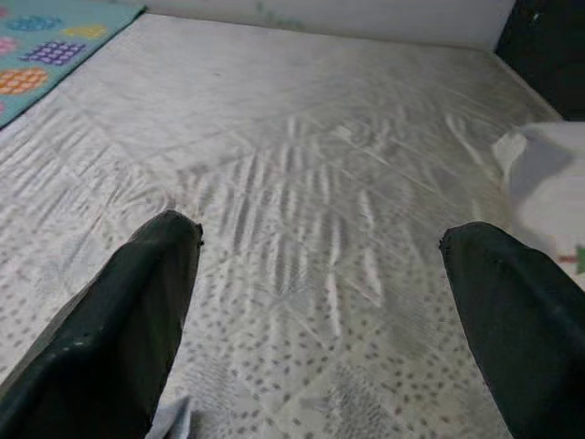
* **lens-to-spot at pixel (574, 290) distance:** 6.7 cm
* **depth reading for the spot at pixel (70, 91):** 81.9 cm
* **farther from camera (the spot at pixel (69, 45) vs the spot at pixel (124, 107)):** the spot at pixel (69, 45)
* **range to the spot at pixel (161, 18):** 121.5 cm
* **the spot at pixel (139, 43) depth:** 105.2 cm
